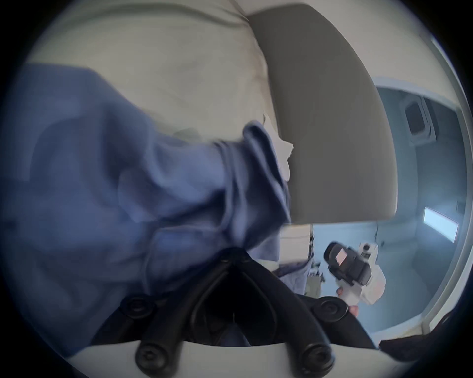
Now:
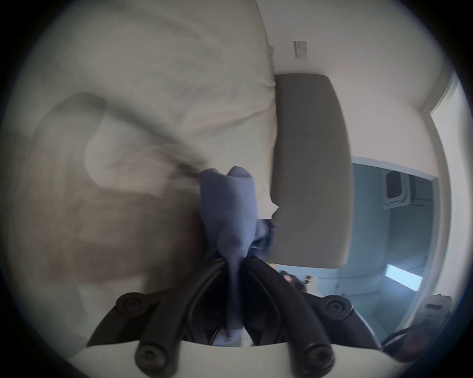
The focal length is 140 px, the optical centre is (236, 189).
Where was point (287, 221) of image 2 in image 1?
[307, 163]
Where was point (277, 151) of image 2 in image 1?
[268, 80]
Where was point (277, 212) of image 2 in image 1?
[293, 154]
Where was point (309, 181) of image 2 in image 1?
[322, 104]
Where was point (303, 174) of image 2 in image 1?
[310, 98]
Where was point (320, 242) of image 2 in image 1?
[357, 185]
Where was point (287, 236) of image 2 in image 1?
[312, 185]
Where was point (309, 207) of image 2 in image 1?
[331, 139]
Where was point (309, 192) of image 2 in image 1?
[325, 118]
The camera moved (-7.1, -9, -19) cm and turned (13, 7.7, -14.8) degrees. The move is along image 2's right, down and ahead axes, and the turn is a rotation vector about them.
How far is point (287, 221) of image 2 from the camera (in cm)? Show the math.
Same point in image 1: (307, 163)
Lens distortion: too large to triangulate
Depth by eye ≈ 69.4 cm
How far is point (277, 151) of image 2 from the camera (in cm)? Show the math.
Same point in image 1: (268, 80)
Lens distortion: too large to triangulate
Depth by eye ≈ 79.7 cm
